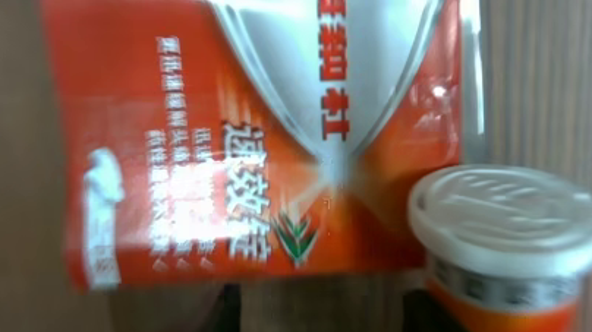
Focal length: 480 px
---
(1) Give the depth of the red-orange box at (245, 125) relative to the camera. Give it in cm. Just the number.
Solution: 9.7
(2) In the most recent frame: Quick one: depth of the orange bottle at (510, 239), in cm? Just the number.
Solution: 7.8
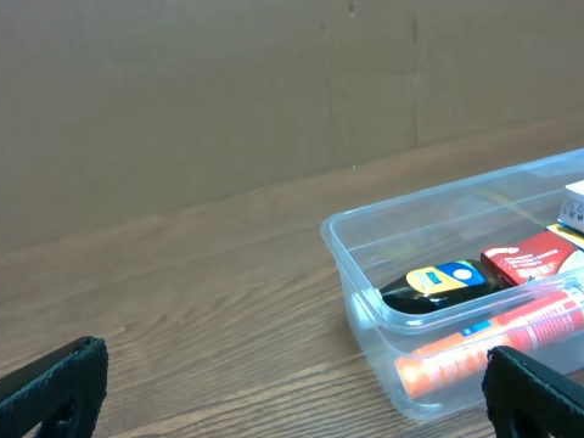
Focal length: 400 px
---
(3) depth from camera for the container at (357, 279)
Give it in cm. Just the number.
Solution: 23.9
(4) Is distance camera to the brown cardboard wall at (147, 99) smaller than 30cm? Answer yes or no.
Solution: no
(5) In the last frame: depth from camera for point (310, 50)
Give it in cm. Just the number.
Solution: 56.1
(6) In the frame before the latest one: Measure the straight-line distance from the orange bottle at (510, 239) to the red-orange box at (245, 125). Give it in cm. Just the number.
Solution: 5.4
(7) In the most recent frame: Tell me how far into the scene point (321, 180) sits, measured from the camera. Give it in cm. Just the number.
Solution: 61.6
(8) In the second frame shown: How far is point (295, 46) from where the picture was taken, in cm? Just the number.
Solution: 55.3
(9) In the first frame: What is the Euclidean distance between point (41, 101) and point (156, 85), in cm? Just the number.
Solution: 5.8
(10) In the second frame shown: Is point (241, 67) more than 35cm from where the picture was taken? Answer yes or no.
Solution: yes
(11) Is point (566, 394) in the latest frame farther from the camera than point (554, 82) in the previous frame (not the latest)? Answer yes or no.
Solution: no
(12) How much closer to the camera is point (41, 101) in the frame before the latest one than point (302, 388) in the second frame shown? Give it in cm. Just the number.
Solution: 15.5
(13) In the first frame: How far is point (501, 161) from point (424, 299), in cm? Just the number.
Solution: 6.2
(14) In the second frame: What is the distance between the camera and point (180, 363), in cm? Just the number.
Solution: 33.1
